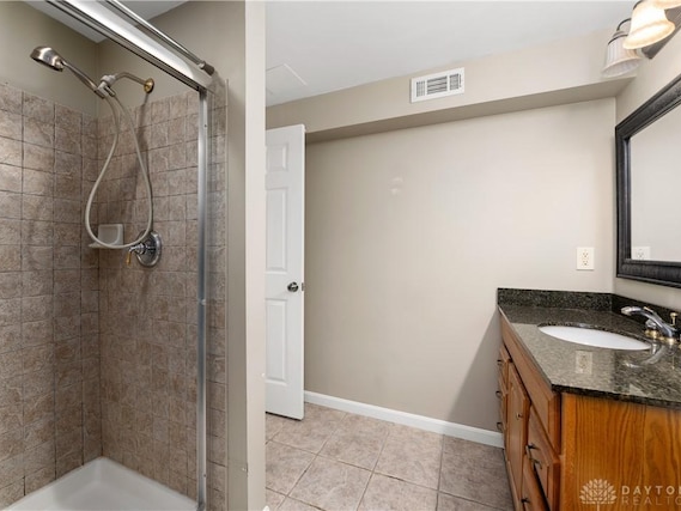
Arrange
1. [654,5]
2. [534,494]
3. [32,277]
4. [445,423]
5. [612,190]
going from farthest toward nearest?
[445,423] → [612,190] → [32,277] → [654,5] → [534,494]

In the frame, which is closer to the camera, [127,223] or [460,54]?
[127,223]

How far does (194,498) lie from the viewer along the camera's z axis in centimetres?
138

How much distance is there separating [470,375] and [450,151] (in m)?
1.47

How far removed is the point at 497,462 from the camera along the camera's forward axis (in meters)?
1.81

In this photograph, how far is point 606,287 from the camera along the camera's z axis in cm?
179

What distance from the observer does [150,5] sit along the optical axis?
1.43 meters

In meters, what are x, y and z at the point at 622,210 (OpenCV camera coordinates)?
(1.45, -0.24, 1.65)

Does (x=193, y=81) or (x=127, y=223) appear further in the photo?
(x=127, y=223)

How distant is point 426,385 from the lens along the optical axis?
216 centimetres

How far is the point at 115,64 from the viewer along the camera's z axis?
1552 mm

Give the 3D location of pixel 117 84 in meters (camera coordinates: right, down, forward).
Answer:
(-1.08, -0.83, 1.46)

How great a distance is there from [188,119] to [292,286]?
1239mm

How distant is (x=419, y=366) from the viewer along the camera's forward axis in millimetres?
2177

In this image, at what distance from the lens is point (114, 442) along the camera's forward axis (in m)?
1.60

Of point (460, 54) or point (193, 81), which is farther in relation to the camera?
point (460, 54)

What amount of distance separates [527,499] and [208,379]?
1268mm

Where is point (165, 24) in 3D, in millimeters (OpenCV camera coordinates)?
(-848, -1117, 1469)

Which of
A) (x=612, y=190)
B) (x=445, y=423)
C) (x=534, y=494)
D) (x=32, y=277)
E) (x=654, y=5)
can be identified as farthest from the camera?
(x=445, y=423)

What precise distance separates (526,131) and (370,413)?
7.07 ft

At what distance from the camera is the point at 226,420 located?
130 cm

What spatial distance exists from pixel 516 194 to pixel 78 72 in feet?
7.70

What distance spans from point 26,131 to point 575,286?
9.59 ft
